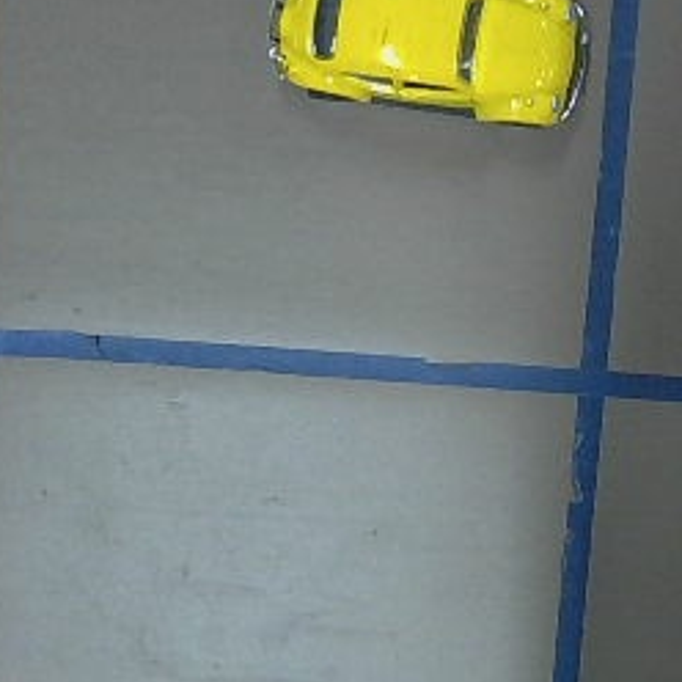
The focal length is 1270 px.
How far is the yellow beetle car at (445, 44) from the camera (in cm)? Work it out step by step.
Actual span ≈ 11.2 cm
Edges: (270, 20), (583, 64)
Span in the image = sqrt((583 - 270)^2 + (64 - 20)^2) = 316 px
Distance from the camera = focal length * actual span / span in the image = 1270 * 11.2 / 316 = 45.0 cm
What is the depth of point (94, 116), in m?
0.47
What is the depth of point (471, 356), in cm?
48.1
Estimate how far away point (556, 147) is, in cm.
47.0
